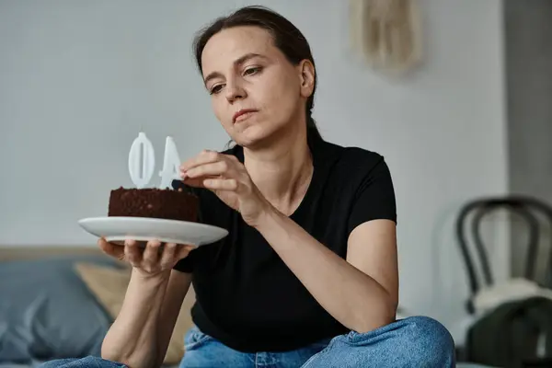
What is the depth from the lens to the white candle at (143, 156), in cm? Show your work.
Opposite edges: (141, 131), (141, 188)
Real size parallel to the image plane ~ 8.1 cm
Size in the image = 188 - 131 = 57 px
Focal length ~ 1430 px
Distance = focal length * real size / size in the image = 1430 * 8.1 / 57 = 203.2 cm
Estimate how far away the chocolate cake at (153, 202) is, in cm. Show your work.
Opposite edges: (109, 200), (198, 206)
Real size parallel to the image plane ~ 12.4 cm
Size in the image = sqrt((198 - 109)**2 + (206 - 200)**2) = 89 px
Distance = focal length * real size / size in the image = 1430 * 12.4 / 89 = 199.2 cm
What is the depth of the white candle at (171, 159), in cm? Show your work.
Opposite edges: (172, 137), (168, 187)
Real size parallel to the image plane ~ 7.4 cm
Size in the image = sqrt((172 - 168)**2 + (187 - 137)**2) = 50 px
Distance = focal length * real size / size in the image = 1430 * 7.4 / 50 = 211.6 cm
